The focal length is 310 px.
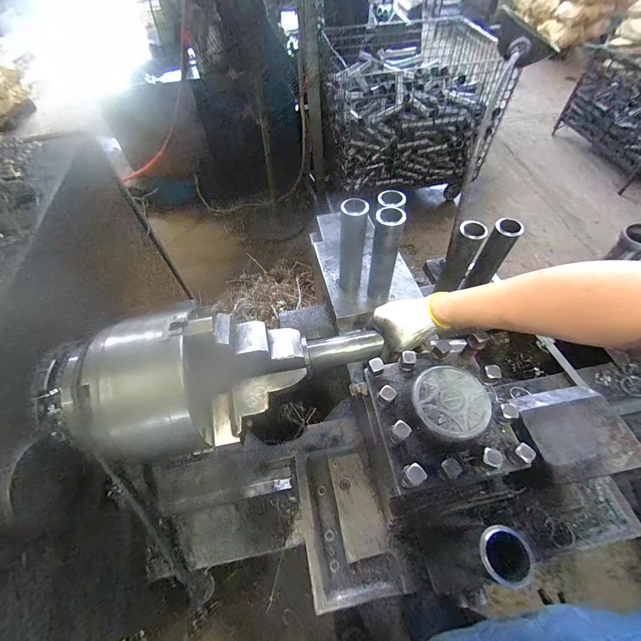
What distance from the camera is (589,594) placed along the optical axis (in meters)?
1.024

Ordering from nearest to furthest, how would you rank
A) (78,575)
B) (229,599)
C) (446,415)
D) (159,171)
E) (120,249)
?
1. (446,415)
2. (78,575)
3. (120,249)
4. (229,599)
5. (159,171)

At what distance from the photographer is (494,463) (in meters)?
0.308

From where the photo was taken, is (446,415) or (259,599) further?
(259,599)

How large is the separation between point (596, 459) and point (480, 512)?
16.6 centimetres

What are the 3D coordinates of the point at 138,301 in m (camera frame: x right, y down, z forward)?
(-0.400, -0.042, 0.670)

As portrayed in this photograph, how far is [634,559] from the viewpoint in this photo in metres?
1.047

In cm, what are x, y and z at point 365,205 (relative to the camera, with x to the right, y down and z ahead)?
(7.3, -18.6, 49.4)

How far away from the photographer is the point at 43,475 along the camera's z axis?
1.166 feet

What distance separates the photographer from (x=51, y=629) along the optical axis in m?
0.345

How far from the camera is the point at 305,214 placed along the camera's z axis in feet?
7.439

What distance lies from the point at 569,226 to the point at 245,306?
2.097m

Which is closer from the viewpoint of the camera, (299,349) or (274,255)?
(299,349)

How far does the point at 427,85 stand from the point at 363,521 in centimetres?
200.2

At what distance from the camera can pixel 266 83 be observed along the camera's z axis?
5.777 ft

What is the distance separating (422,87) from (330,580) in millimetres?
2057

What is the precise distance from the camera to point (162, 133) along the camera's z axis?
1.899 meters

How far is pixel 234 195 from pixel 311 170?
2.008 ft

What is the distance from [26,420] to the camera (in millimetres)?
351

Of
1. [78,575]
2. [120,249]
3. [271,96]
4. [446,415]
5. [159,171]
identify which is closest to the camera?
[446,415]

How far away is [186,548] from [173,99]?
2238mm

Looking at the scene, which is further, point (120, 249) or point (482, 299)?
point (120, 249)

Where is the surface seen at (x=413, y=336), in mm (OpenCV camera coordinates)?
(126, 22, 412)
